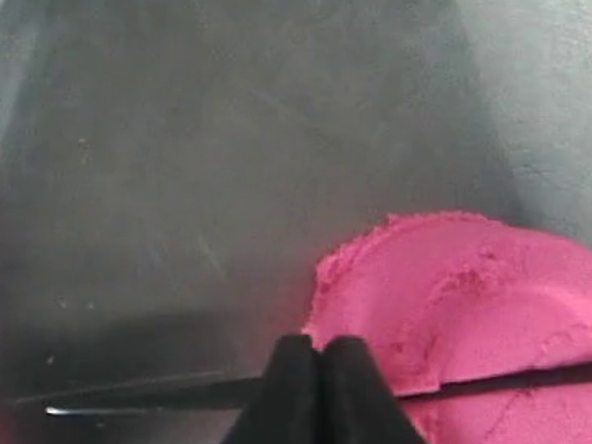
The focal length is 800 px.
relative depth the surface at (x=507, y=177) wrt the black knife at (x=152, y=394)	2.9 centimetres
